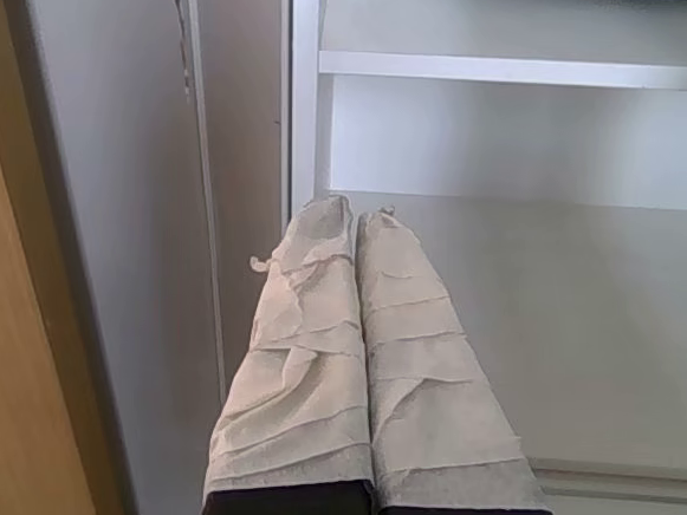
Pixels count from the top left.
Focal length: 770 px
The surface at (115, 28) and the surface at (24, 465): which is further from the camera? Format: JSON
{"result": "surface at (24, 465)"}
For my depth test, please say which of the surface at (643, 465) and the surface at (46, 95) is the farther object. Format: JSON
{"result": "surface at (643, 465)"}
Judging from the image, how far is the surface at (643, 465) from the surface at (115, 28) in mm? Format: JSON
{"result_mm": 690}
